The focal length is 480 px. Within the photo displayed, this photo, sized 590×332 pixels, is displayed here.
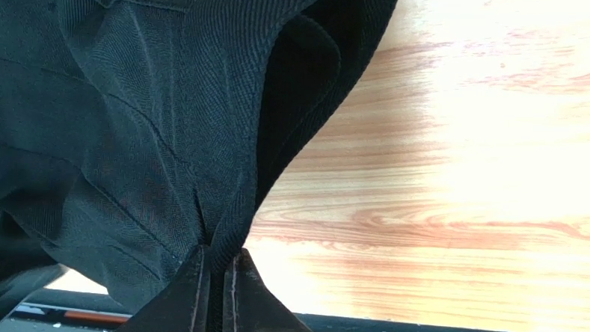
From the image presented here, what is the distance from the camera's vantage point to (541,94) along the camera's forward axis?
0.230m

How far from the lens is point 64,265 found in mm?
262

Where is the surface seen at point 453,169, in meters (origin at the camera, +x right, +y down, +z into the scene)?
(0.076, 0.002, 0.252)

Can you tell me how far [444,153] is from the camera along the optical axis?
249 millimetres

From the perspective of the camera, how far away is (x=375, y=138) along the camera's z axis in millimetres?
252

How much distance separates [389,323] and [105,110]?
0.702ft

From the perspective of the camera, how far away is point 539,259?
0.267 metres

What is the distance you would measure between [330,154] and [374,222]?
4.7 centimetres

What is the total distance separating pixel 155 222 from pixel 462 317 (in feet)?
0.612

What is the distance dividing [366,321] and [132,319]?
250 millimetres

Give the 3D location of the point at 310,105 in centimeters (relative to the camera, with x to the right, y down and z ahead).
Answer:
(0.5, -2.2, 18.0)

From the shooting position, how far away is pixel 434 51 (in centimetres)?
22.8

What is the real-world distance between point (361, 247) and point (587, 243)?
0.352 feet

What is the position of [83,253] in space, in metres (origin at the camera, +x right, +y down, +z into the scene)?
(-0.120, 0.050, 0.257)

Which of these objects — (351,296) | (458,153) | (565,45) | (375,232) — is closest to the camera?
(565,45)

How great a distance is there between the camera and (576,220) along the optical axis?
0.254m

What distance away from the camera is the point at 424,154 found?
0.251 m

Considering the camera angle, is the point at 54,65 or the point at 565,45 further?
the point at 54,65

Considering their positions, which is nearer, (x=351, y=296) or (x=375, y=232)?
(x=375, y=232)

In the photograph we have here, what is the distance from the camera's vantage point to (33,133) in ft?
0.920

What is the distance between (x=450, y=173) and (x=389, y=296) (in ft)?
0.288

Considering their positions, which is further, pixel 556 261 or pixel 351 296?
pixel 351 296

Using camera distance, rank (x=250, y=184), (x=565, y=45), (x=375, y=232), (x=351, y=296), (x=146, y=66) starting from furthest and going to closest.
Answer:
(x=351, y=296), (x=375, y=232), (x=565, y=45), (x=146, y=66), (x=250, y=184)
